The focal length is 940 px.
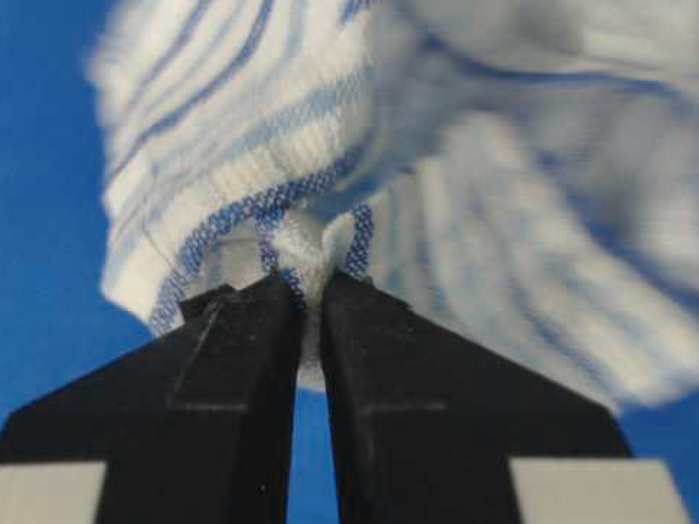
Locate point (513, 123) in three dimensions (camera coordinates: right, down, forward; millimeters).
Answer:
(44, -37, 251)

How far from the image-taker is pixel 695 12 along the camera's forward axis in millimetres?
257

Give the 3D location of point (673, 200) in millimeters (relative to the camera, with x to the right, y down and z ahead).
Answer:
(85, -16, 251)

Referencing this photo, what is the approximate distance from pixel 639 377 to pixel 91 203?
15.3 centimetres

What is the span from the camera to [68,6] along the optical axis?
252 millimetres

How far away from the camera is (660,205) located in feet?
0.823

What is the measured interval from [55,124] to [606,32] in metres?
0.152

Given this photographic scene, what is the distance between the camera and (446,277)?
24.3 centimetres

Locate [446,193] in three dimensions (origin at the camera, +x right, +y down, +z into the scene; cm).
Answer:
(2.5, -1.8, 24.6)

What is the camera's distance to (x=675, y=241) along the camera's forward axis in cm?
25.1

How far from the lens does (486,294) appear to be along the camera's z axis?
0.245 meters

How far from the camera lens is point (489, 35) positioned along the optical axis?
0.821 feet

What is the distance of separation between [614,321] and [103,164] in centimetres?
14.2

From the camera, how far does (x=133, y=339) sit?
0.822ft

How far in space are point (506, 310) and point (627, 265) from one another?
34 mm

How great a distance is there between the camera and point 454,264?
24.4 centimetres

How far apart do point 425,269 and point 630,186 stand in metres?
0.060

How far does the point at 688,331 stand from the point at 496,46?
9.1cm
